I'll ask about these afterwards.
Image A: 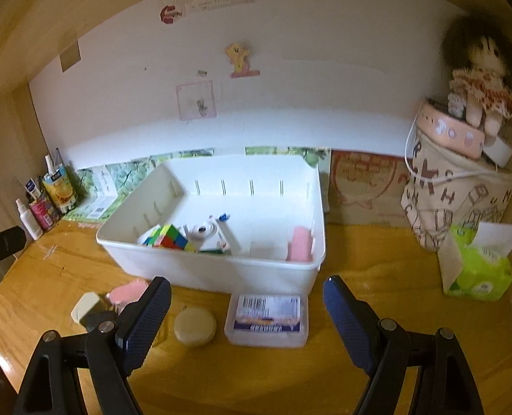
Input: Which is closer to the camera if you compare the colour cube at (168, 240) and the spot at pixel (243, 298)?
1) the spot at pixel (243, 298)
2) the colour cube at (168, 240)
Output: 1
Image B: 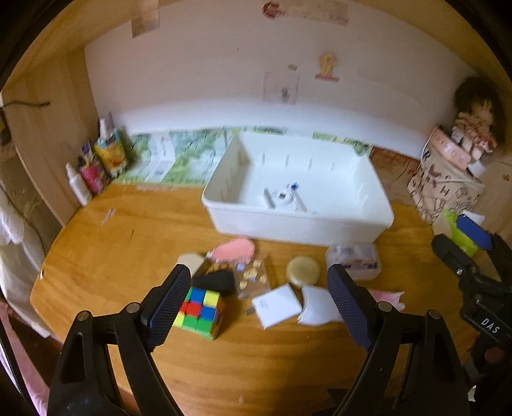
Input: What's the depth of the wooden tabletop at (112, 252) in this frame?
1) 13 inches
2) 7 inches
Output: 1
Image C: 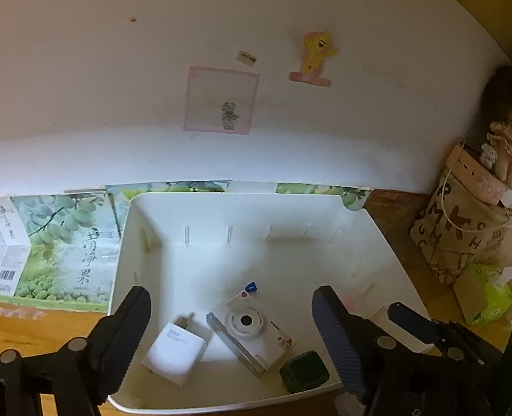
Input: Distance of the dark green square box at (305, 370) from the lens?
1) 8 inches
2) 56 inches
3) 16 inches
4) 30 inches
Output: 1
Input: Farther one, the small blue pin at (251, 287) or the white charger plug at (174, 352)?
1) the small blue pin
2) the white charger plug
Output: 1
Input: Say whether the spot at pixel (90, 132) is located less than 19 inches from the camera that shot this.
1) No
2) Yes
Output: 2
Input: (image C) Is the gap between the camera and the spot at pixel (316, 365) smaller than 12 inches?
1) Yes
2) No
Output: 1
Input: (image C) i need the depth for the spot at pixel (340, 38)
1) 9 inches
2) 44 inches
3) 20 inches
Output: 1
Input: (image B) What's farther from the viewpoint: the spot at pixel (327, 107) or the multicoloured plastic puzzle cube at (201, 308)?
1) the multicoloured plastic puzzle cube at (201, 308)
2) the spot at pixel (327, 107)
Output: 2
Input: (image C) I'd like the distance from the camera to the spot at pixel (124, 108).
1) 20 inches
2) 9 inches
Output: 2
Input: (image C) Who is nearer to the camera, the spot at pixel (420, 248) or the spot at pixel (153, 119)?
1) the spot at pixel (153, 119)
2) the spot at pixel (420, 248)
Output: 1
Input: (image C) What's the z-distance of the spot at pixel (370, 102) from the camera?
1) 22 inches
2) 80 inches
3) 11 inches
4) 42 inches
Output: 3
